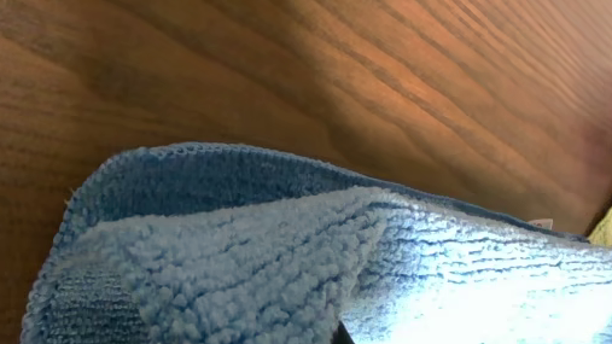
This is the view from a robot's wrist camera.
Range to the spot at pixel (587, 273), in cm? About 18.2 cm from the camera.
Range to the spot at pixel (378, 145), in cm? About 16.3 cm from the camera.
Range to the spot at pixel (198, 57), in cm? About 11.3 cm from the camera.
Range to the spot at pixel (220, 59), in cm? About 11.7 cm from the camera.
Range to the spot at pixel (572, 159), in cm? About 29.4 cm from the camera.
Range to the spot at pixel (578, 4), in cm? About 27.7 cm from the camera.
